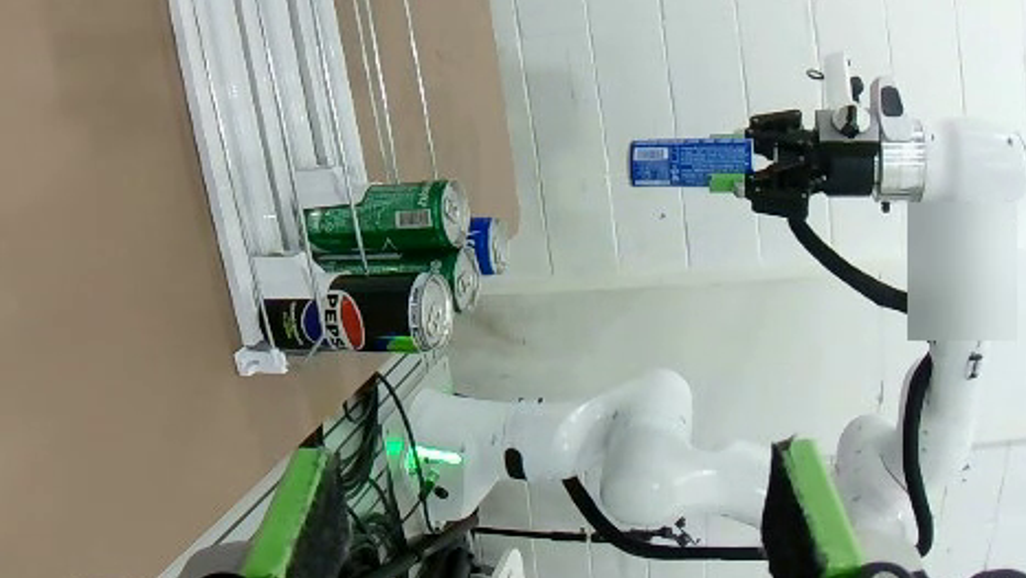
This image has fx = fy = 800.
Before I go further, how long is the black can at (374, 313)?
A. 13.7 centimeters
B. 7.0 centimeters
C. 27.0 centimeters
A.
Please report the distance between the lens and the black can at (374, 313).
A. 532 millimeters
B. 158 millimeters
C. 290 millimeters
A.
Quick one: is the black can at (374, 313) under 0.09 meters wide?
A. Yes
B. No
A.
